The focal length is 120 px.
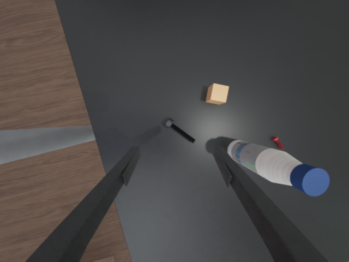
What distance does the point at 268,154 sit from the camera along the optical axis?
6.66 inches

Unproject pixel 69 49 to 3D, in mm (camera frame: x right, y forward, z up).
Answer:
(-195, 231, 152)

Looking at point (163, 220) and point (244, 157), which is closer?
point (244, 157)

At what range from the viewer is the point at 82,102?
1.074 meters

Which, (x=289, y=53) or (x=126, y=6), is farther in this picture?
(x=289, y=53)

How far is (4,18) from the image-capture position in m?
0.987

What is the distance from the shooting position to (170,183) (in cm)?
26.3

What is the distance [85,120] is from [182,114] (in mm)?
1153

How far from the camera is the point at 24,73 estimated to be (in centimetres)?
102.7

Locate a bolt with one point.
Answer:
(175,127)

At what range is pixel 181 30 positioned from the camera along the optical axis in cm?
24.1

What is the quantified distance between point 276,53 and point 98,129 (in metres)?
0.394

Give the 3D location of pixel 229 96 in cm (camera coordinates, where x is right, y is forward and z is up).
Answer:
(11.5, 25.7, 7.2)

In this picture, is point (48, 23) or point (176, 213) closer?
point (176, 213)

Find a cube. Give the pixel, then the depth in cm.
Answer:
[217,94], 22.6 cm

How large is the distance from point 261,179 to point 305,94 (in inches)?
8.11

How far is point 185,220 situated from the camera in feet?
0.893

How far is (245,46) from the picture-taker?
25.1 cm

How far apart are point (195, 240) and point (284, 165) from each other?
257 mm

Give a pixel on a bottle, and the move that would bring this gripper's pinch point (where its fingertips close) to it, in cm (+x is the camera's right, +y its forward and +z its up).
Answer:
[280, 167], offset (12.6, 2.9, -2.4)
